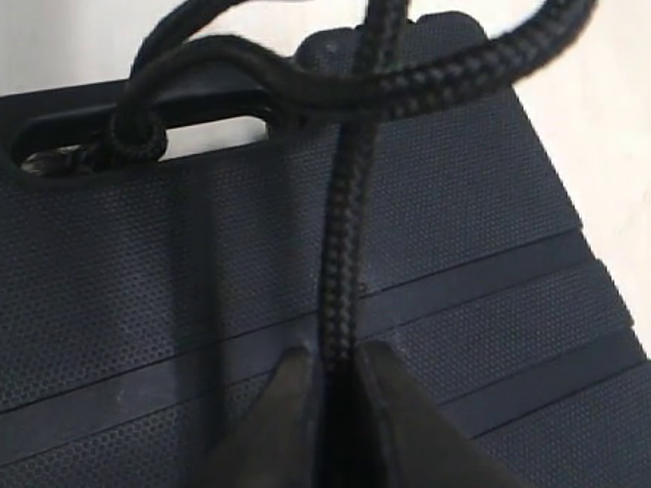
Going straight from the case located at x=18, y=289 to pixel x=245, y=479 covers 13.5 cm.
Going straight from pixel x=549, y=239 to pixel x=273, y=226 covers 9.9 cm.
Going straight from pixel x=0, y=186 to pixel x=349, y=242 covers 12.5 cm.
Going straight from pixel x=164, y=113 to pixel x=634, y=160 covers 24.8 cm.
Depth comparison of pixel x=634, y=160 and the case located at x=18, y=289: the farther is pixel x=634, y=160.
Relative to the camera, pixel x=164, y=113 sits at a depth of 22.9 cm.
From where the picture was taken, pixel x=549, y=239 is about 25.3 cm away.
Comparing pixel x=0, y=186 and pixel x=349, y=242, the more distant object is pixel x=0, y=186.
